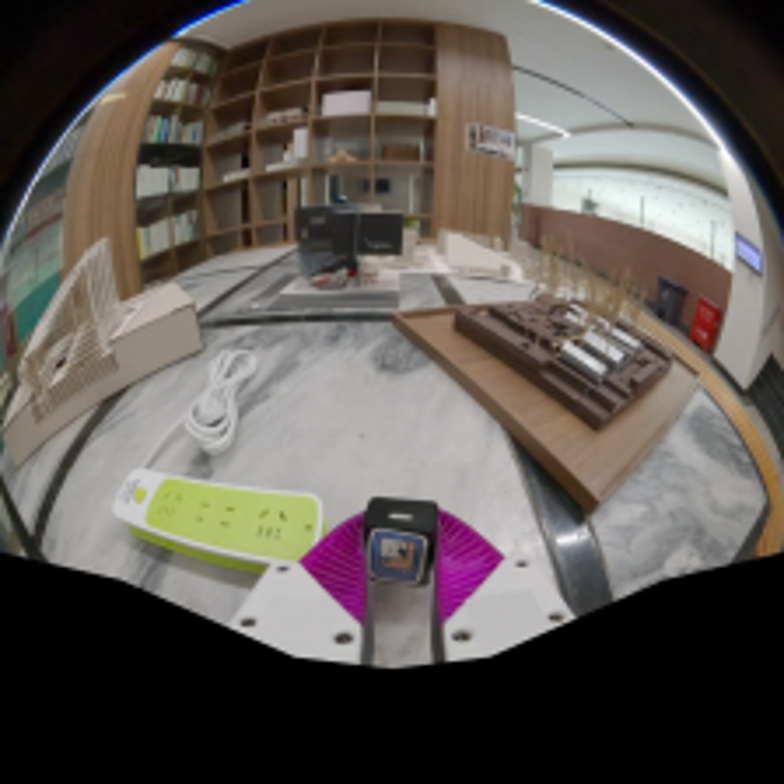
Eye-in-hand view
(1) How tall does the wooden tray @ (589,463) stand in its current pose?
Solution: about 23 millimeters
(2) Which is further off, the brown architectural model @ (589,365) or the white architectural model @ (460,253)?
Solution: the white architectural model
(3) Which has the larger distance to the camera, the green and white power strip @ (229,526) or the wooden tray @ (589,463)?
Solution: the wooden tray
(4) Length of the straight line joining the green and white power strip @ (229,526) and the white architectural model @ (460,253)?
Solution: about 1078 millimeters
